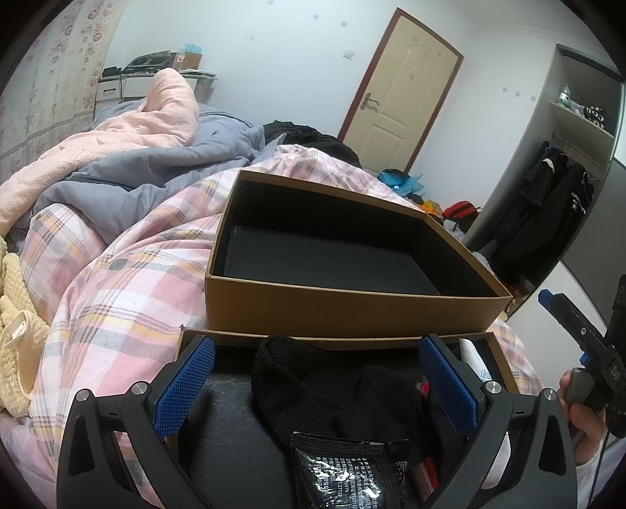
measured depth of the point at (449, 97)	156.9 centimetres.
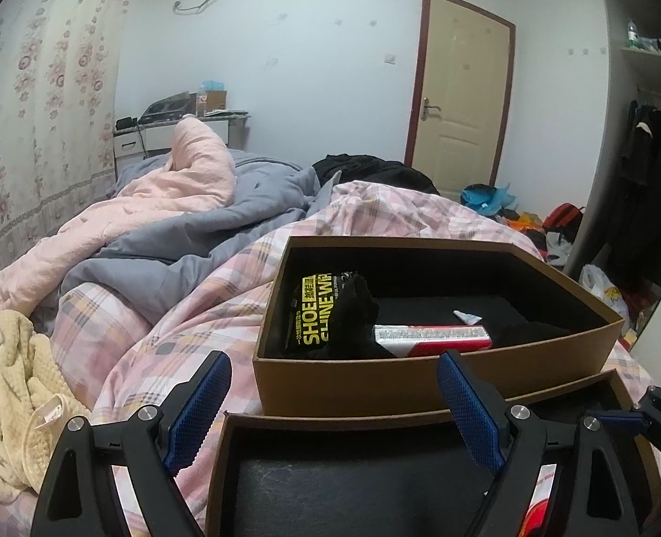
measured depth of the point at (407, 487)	11.4 centimetres.
